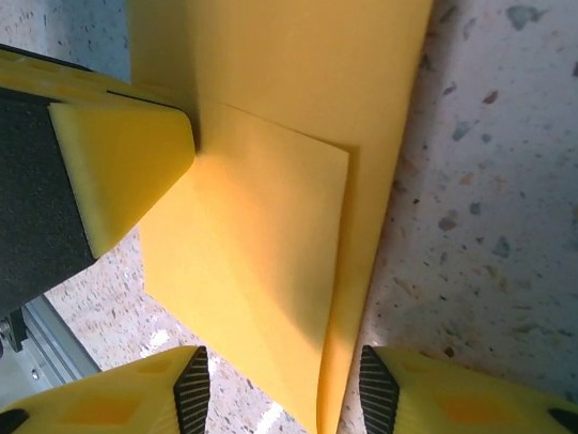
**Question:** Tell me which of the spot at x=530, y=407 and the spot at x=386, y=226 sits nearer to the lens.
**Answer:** spot at x=530, y=407

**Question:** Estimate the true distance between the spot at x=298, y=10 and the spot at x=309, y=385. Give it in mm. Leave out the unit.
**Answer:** 93

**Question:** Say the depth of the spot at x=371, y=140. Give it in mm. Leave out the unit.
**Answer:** 80

